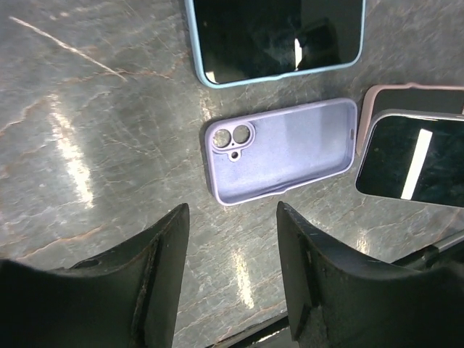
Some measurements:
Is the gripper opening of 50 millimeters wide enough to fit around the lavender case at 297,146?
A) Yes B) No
B) No
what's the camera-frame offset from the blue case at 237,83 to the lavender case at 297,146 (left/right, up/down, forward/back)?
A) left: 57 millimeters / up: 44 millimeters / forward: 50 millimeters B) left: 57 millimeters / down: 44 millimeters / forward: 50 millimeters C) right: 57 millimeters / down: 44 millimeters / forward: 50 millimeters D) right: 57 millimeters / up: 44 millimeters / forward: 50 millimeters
C) right: 57 millimeters / down: 44 millimeters / forward: 50 millimeters
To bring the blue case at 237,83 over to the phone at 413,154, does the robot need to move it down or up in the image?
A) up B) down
B) down
